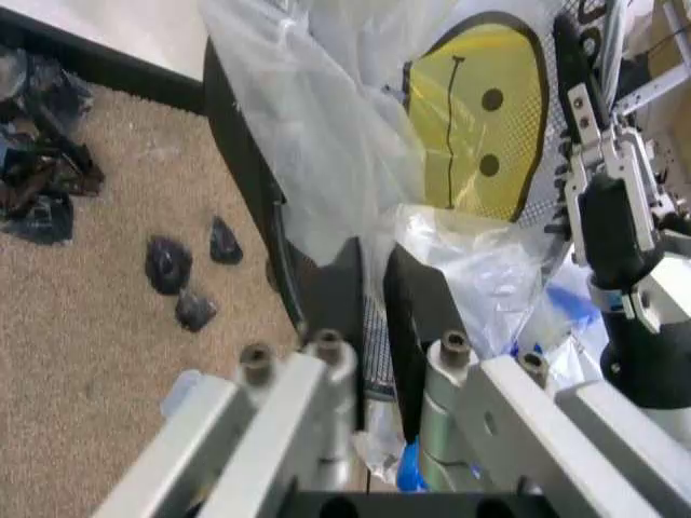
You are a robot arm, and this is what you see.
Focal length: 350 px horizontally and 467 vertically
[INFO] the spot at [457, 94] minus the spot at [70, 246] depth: -11.9 cm
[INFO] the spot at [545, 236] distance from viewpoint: 24.4 cm
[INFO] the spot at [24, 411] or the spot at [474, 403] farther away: the spot at [24, 411]
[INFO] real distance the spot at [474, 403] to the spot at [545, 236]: 20.6 cm
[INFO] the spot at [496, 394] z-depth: 7.0 cm
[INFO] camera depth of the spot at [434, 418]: 8.6 cm
